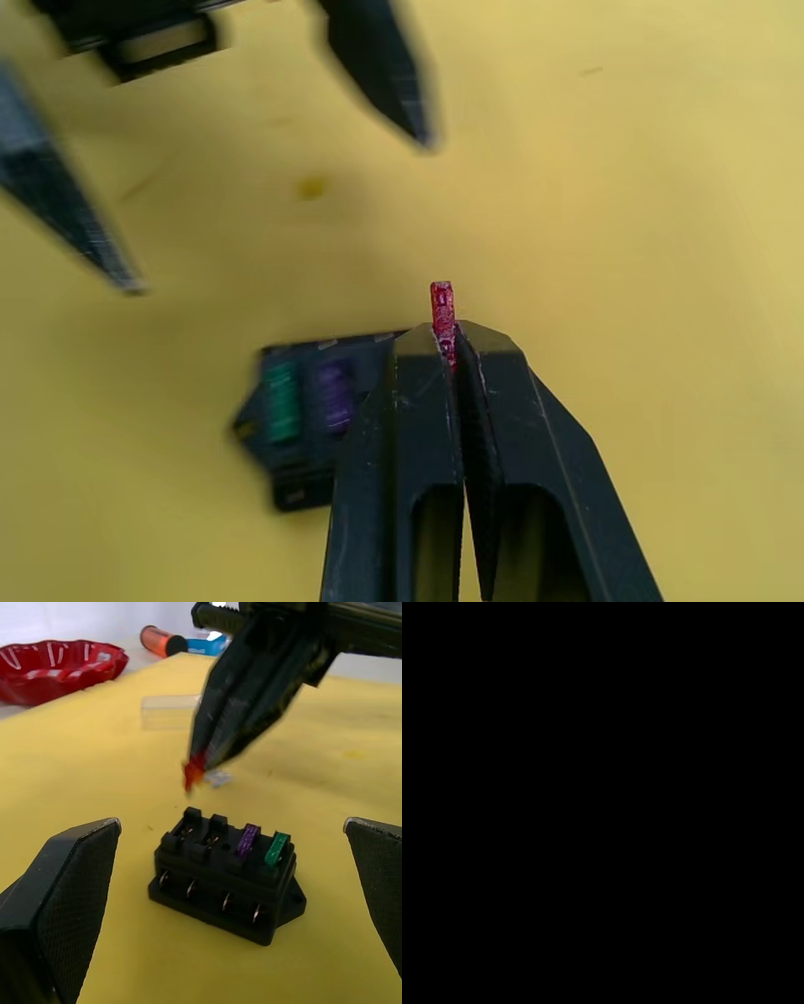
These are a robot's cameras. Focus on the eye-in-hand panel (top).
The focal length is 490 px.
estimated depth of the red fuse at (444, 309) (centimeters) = 9.5
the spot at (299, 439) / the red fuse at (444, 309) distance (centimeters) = 7.4
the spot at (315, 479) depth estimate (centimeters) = 14.2
